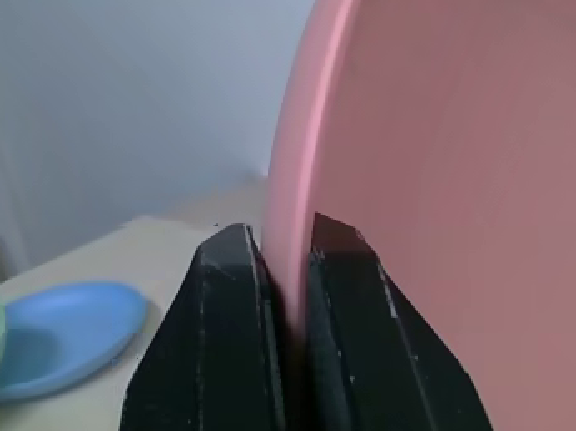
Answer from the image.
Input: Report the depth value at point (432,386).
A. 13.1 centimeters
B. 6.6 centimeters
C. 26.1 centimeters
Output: B. 6.6 centimeters
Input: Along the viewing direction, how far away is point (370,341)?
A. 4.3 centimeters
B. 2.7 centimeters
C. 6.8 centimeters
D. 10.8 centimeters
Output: C. 6.8 centimeters
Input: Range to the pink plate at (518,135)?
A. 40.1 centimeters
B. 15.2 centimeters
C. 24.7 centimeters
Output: B. 15.2 centimeters
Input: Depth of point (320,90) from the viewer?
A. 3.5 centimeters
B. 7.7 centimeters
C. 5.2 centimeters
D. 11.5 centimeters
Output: B. 7.7 centimeters
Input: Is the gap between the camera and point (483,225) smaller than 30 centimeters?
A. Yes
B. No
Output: A. Yes
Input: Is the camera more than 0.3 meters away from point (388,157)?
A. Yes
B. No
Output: B. No
